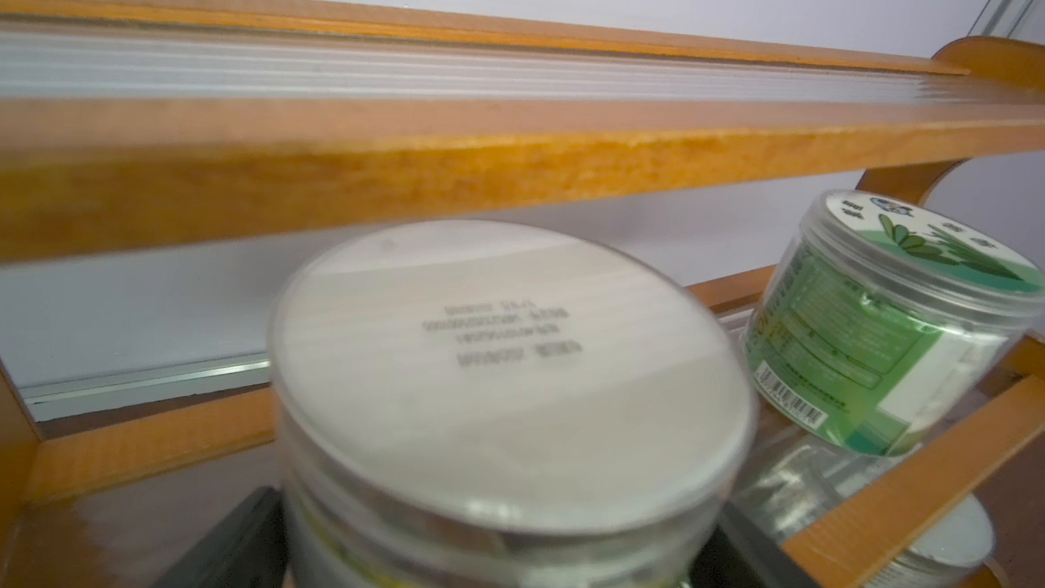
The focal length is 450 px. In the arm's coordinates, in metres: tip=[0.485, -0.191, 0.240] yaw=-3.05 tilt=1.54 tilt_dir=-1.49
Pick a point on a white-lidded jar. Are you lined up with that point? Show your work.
White-lidded jar: pixel (504, 381)
Where the gripper would land, going straight down: (481, 496)
Offset right in the image ~ 0.000 m
Offset up in the image ~ -0.002 m
Image right, in the arm's axes = (cos(yaw), sin(yaw)) = (cos(-3.05), sin(-3.05)) = (-0.996, -0.091)
Image up, in the arm's axes = (-sin(yaw), cos(yaw)) = (0.091, -0.996)
Move = offset right * image right + offset up * image up = 0.000 * (-0.996, -0.091) + (-0.002) * (0.091, -0.996) = (0.000, 0.002) m
New position = tip + move = (0.485, -0.191) + (0.000, 0.002) = (0.485, -0.189) m
Distance to move = sqrt(0.000**2 + 0.002**2) = 0.002 m
Lined up (within 0.02 m)? 0.002 < 0.02, so yes
